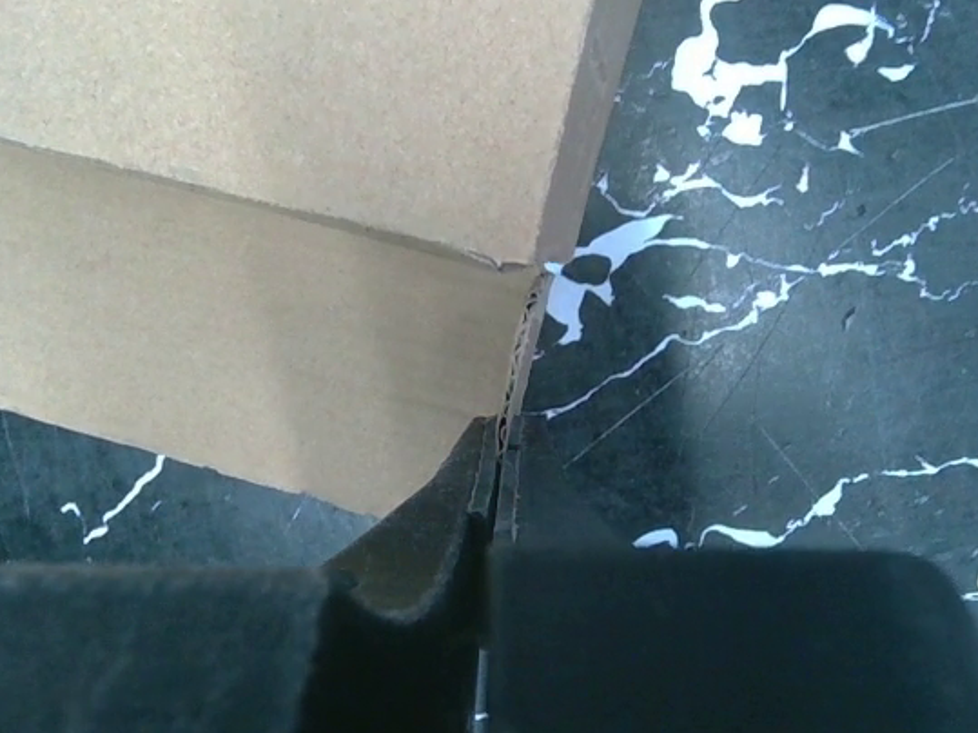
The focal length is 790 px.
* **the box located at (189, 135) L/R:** left
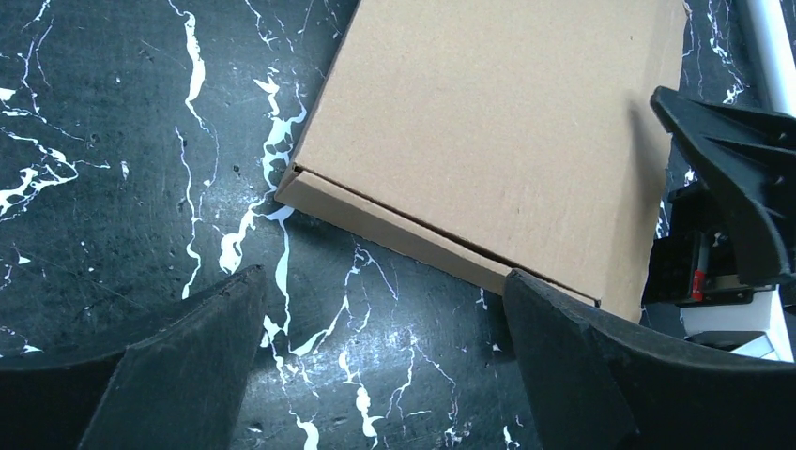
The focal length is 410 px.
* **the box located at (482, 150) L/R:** right
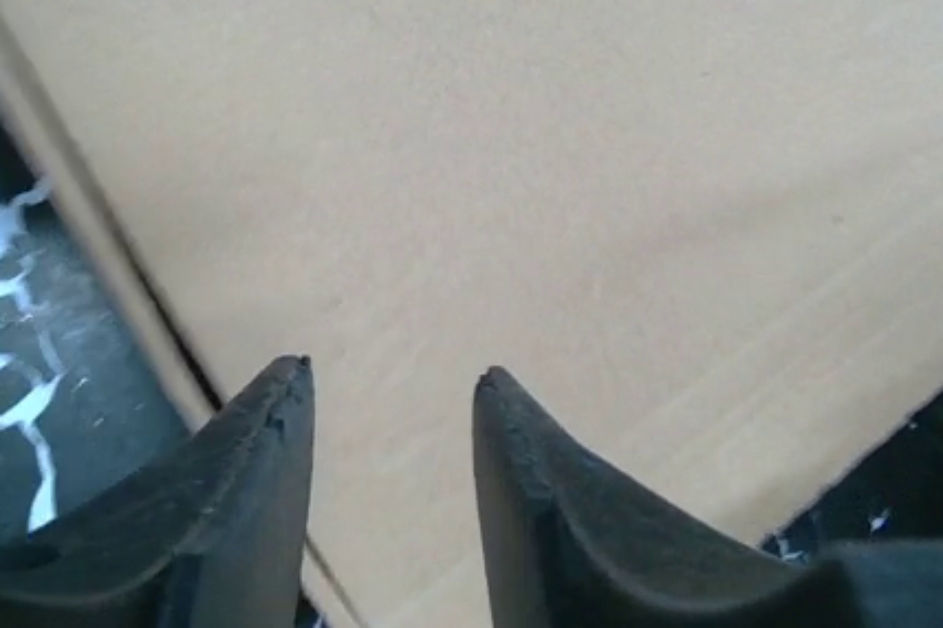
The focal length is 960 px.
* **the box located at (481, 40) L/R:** right
